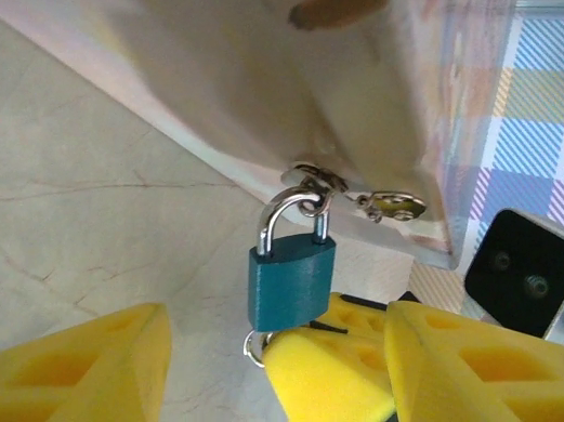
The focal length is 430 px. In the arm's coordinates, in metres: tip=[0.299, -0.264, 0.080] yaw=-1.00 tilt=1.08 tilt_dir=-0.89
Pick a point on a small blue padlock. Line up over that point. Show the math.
Small blue padlock: pixel (292, 281)
Going straight down, the gripper lands at: (86, 254)
Error right in the image ≈ 0.021 m
Error up in the image ≈ -0.004 m
Image right, in the arm's axes = (cos(yaw), sin(yaw)) = (cos(-1.00), sin(-1.00)) = (0.540, -0.841)
Image up, in the arm's axes = (-sin(yaw), cos(yaw)) = (0.841, 0.540)
Move = error right * image right + error up * image up = 0.021 * (0.540, -0.841) + (-0.004) * (0.841, 0.540) = (0.008, -0.020) m
Goal = tip + move = (0.299, -0.264) + (0.008, -0.020) = (0.307, -0.284) m
Length of the move = sqrt(0.008^2 + (-0.020)^2) = 0.022 m
Already lined up (within 0.02 m)? 0.022 >= 0.02, so no
